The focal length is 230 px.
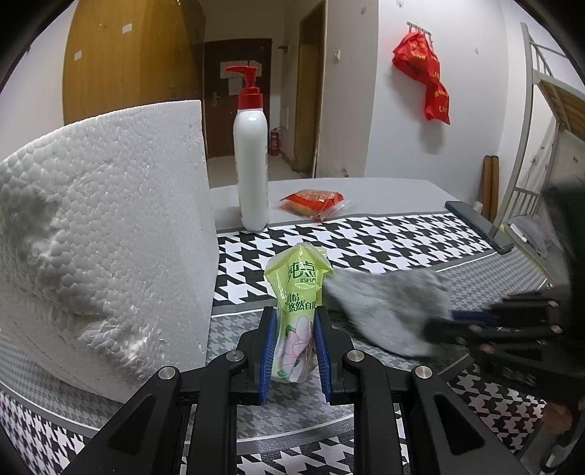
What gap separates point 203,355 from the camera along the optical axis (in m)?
0.13

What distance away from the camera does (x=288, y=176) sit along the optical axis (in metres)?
2.64

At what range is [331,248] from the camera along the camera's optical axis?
0.26 metres

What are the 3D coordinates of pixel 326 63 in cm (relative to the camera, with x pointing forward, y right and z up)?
(147.1, 27.6, 147.8)

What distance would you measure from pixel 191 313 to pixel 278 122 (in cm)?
378.3

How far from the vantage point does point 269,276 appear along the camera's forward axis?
124 mm

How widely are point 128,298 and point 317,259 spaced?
0.09 m

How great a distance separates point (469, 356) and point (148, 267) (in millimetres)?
240

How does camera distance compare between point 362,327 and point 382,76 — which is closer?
point 362,327

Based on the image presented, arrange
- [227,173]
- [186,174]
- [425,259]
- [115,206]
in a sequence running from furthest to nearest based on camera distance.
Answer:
[227,173]
[425,259]
[186,174]
[115,206]

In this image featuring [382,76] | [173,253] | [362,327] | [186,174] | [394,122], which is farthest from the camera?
[394,122]

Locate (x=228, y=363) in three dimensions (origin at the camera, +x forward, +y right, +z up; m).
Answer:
(0.070, -0.024, -0.045)

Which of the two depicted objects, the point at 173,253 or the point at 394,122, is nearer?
the point at 173,253

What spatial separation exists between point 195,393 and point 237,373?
0.058 feet

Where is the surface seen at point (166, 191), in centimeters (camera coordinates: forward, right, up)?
(9.8, -6.3, 2.4)

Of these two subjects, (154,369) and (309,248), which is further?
(309,248)

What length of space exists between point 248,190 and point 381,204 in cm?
23.0

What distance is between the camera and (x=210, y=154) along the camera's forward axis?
11.129 feet

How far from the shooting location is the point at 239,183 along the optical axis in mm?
245

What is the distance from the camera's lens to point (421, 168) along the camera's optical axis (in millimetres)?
1343

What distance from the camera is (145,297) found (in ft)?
0.24

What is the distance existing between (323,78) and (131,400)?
212.3 cm

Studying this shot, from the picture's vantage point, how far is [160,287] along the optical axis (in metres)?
0.09
